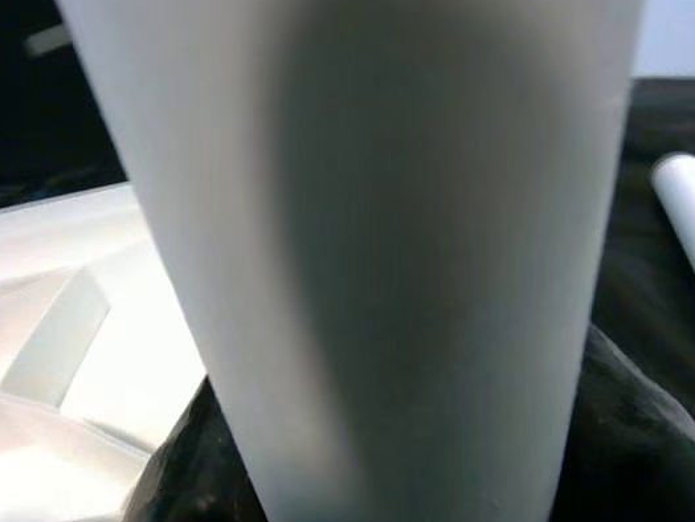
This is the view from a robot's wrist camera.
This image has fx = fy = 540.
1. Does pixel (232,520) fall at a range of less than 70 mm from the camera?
yes
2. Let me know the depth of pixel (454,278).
The range from the camera to pixel (454,278) is 51 mm.
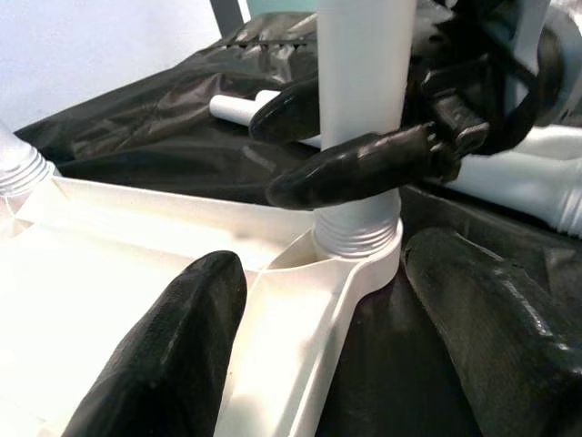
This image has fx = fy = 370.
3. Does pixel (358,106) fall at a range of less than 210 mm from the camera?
yes
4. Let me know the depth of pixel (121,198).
The range from the camera to pixel (121,198) is 250 mm.
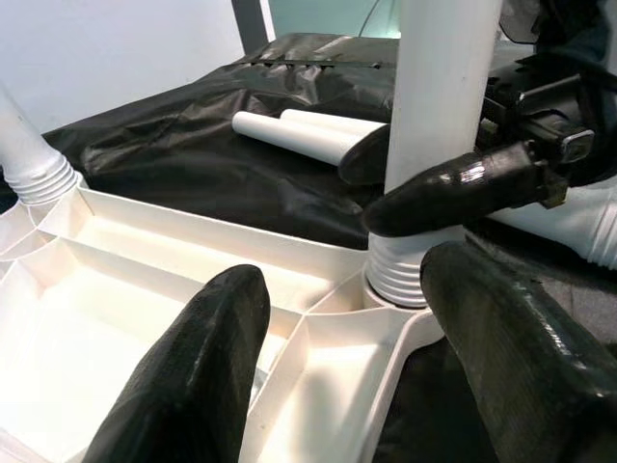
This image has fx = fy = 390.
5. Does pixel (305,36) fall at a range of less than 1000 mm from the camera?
yes
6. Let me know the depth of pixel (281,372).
The range from the camera to pixel (281,372) is 177 mm.
